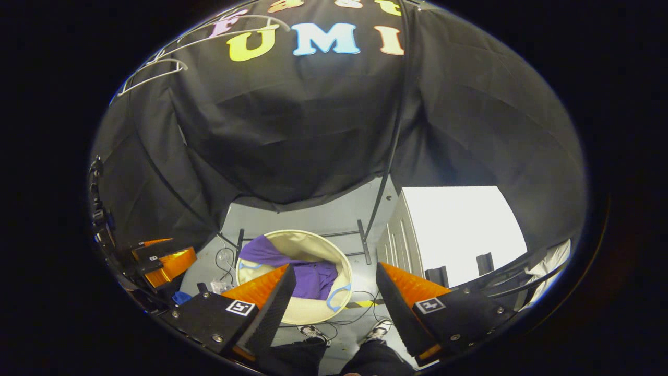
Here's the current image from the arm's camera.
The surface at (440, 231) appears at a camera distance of 41.2 cm.
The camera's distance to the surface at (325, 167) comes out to 109.2 cm.
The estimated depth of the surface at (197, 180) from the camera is 85.9 cm.
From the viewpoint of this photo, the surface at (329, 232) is 115.9 cm away.
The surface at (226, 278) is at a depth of 91.4 cm.
